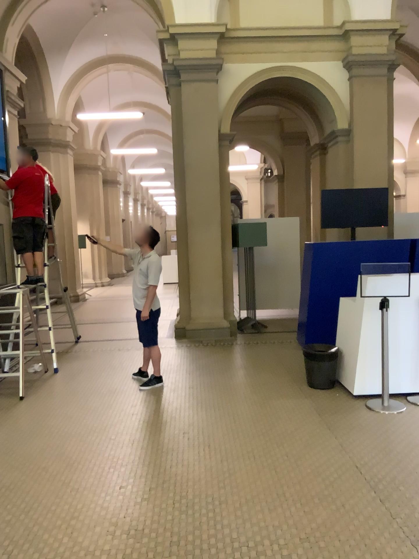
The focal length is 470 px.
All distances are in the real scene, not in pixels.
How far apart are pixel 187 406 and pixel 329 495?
1819mm

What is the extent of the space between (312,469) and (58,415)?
7.66ft

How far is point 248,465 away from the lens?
126 inches

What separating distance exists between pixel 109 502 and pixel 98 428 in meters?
1.16

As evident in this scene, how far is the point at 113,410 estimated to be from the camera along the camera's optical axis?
4309 millimetres

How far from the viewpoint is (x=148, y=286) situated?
192 inches

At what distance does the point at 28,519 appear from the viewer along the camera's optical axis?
2.68 meters

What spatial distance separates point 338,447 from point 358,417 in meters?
0.66

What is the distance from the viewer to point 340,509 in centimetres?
266

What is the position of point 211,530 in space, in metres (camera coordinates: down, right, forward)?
(1.36, 0.01, 2.51)

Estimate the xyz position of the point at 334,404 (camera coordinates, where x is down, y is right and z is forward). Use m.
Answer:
(1.16, 1.14, 4.31)

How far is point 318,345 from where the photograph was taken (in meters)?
4.84

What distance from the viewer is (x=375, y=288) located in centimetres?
440

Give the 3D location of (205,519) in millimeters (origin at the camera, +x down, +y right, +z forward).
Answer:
(1348, -29, 2605)

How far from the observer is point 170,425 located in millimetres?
3920

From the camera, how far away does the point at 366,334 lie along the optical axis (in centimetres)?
426

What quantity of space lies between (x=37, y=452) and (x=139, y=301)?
1.86m
